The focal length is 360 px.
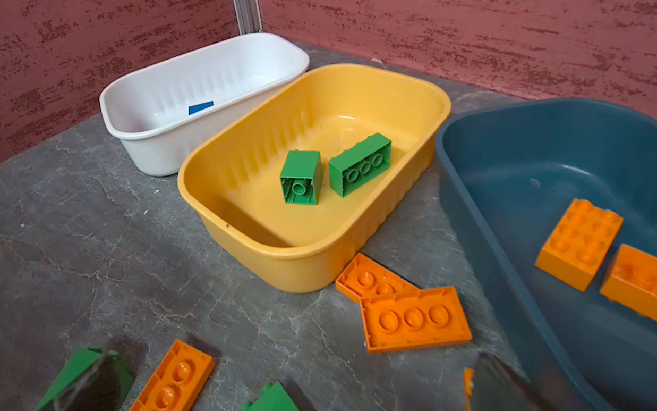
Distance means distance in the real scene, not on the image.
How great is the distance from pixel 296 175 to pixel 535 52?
330 mm

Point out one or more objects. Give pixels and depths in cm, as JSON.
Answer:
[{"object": "yellow-orange plastic tub", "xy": [298, 269], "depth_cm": 24.7}]

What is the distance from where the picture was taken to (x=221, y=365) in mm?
252

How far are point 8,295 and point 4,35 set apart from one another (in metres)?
0.347

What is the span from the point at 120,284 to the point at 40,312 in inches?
2.62

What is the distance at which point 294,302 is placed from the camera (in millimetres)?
282

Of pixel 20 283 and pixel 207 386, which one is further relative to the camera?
pixel 20 283

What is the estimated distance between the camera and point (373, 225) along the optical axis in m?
0.296

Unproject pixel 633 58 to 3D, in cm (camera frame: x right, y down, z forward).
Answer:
(30.8, -14.2, 39.2)

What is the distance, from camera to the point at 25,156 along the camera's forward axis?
0.437m

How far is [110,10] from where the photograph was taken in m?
0.506

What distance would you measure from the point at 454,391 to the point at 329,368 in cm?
7.7

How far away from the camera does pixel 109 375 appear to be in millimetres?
90

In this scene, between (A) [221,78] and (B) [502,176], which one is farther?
(A) [221,78]

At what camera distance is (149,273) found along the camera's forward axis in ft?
0.998

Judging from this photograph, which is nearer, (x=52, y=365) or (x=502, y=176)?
(x=52, y=365)

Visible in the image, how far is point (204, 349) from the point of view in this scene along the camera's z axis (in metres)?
0.260

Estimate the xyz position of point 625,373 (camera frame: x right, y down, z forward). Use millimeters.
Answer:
(172, 91, 241)
